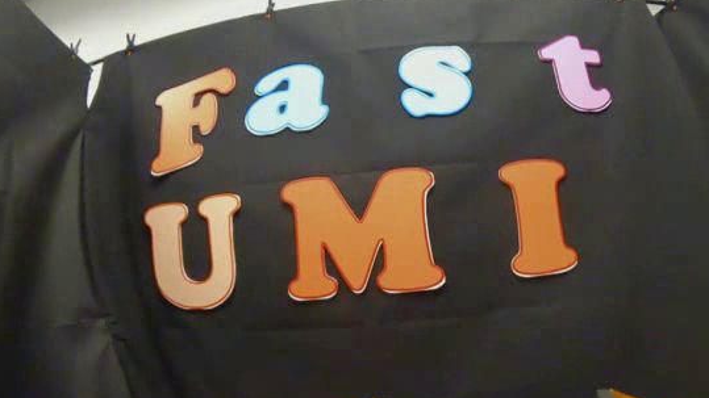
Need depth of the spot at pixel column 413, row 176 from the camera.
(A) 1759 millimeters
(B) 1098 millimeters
B

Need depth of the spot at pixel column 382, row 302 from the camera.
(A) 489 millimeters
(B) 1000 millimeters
B

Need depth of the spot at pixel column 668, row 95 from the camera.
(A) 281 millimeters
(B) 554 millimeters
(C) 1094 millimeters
C

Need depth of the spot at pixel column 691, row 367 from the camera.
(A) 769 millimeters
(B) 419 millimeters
A

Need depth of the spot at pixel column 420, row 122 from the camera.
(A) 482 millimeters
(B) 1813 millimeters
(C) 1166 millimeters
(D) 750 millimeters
C

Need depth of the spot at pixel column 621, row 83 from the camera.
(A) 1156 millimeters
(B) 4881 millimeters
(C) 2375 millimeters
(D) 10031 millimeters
A

